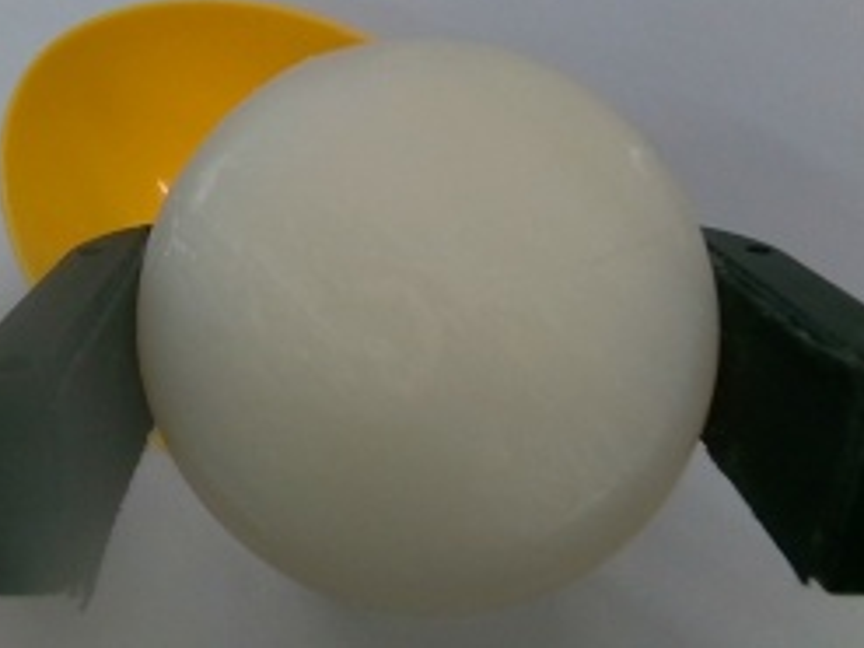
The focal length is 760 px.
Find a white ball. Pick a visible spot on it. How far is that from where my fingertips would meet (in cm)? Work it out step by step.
Where the fingertips would meet: pixel (408, 271), depth: about 11.2 cm
White ball: pixel (428, 292), depth: about 7.4 cm
Forward = object depth - fingertip depth = 7.4 - 11.2 = -3.8 cm
Right of the fingertips: about -0.1 cm
Down from the fingertips: about 0.0 cm
Distance = sqrt(forward^2 + right^2 + down^2) = sqrt((-3.8)^2 + (-0.1)^2 + 0.0^2) = 3.8 cm
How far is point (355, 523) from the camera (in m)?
0.074
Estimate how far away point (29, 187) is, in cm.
13.8
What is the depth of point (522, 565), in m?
0.074
